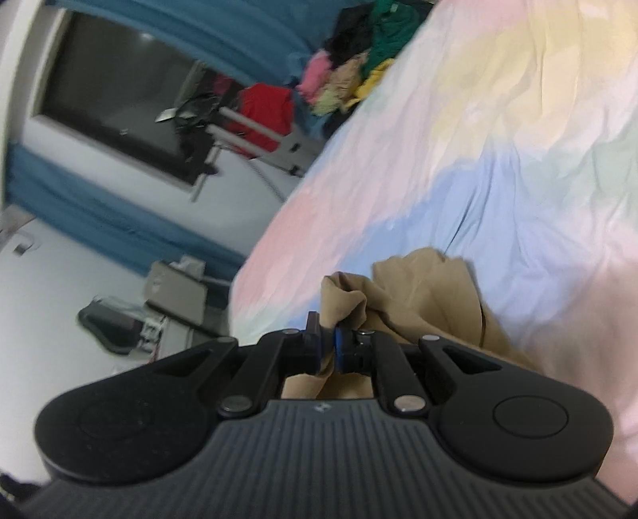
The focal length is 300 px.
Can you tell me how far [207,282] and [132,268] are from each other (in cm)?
73.3

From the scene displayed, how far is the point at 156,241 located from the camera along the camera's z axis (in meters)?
1.84

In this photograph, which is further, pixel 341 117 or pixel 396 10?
pixel 341 117

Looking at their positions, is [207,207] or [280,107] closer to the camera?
[280,107]

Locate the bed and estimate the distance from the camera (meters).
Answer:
(518, 140), 0.255 meters

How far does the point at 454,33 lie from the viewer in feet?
1.26

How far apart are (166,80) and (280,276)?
5.325 feet

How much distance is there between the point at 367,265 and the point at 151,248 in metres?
1.94

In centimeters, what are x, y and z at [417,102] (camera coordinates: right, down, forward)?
(15.1, -23.7, 42.4)

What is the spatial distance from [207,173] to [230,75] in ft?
2.13

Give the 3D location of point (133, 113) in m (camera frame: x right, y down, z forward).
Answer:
(-1.234, -0.875, 1.477)

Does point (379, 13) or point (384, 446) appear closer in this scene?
point (384, 446)

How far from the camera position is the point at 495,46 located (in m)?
0.31

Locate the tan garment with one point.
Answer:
[423,292]

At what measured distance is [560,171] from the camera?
0.676 feet

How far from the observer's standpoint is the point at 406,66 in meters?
0.47

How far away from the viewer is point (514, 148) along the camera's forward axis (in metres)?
0.26

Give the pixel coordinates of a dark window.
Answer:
(108,92)

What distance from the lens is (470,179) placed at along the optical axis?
0.30 meters

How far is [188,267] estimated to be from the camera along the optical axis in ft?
5.91
